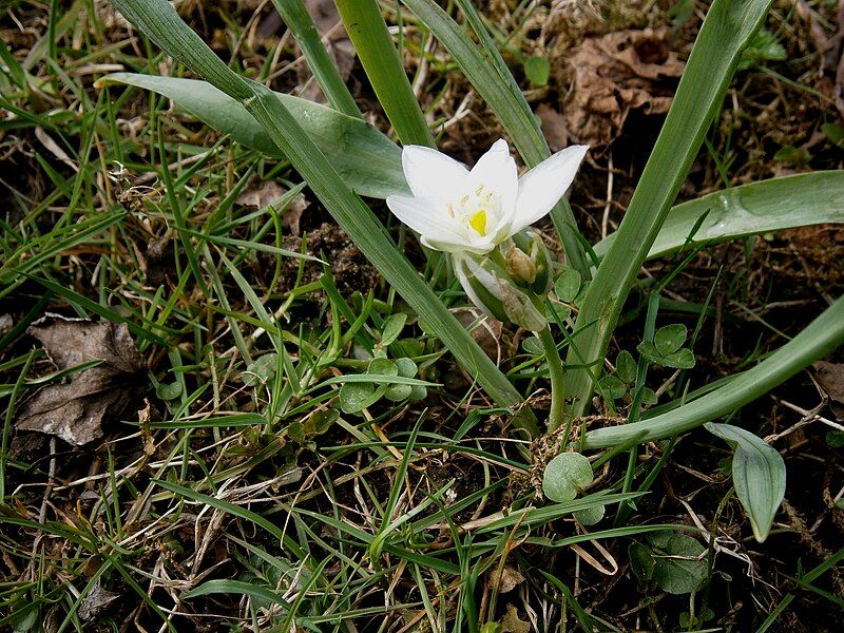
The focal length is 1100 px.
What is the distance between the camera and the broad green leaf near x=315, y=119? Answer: 8.3 inches
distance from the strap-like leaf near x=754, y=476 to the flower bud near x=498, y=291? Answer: 2.0 inches
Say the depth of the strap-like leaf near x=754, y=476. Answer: 6.8 inches
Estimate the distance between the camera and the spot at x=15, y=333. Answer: 9.2 inches
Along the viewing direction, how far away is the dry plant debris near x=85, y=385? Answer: 8.8 inches
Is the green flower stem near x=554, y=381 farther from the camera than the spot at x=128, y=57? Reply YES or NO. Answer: NO
